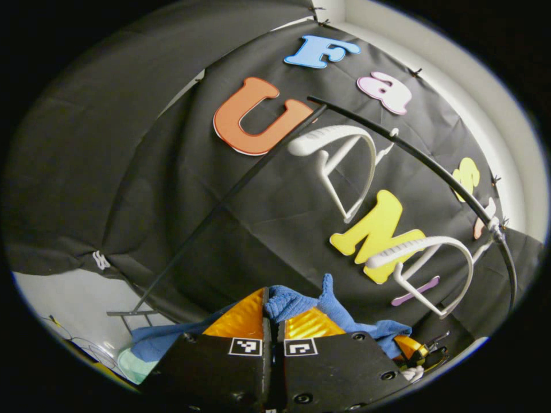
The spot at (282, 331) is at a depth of 3.0 inches.
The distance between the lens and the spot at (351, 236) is 22.7 inches.
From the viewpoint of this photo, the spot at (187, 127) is 21.6 inches away.
